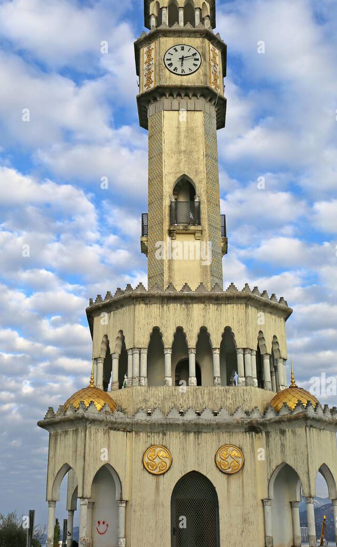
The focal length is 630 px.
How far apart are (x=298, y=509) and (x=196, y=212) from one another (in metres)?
16.1

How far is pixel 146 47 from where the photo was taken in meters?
39.1

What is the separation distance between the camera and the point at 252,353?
30.6 m

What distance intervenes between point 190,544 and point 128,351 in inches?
356

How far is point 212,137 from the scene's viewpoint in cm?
3732

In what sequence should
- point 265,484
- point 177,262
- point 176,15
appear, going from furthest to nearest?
point 176,15, point 177,262, point 265,484

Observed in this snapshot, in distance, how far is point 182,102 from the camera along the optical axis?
37243 millimetres

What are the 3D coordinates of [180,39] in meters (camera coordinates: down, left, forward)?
(-14.17, -0.73, 38.45)

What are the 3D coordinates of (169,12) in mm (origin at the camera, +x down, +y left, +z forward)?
(-16705, -37, 40629)

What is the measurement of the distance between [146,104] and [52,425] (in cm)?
2002

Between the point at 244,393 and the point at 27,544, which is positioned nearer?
the point at 27,544

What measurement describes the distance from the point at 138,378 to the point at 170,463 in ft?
14.0

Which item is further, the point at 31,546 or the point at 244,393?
the point at 244,393

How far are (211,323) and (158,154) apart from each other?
1116 centimetres

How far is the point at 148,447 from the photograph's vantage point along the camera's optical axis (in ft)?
91.9

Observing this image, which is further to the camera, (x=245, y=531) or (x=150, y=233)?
(x=150, y=233)

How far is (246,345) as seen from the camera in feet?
100

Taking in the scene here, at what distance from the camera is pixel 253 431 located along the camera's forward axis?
93.1 ft

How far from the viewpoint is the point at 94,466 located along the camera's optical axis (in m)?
26.6

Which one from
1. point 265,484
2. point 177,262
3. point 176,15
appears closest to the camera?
point 265,484

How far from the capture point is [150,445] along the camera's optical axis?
92.0 ft

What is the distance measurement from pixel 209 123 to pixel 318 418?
18.5 m

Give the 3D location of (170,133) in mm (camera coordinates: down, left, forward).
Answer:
(-8047, -124, 36597)
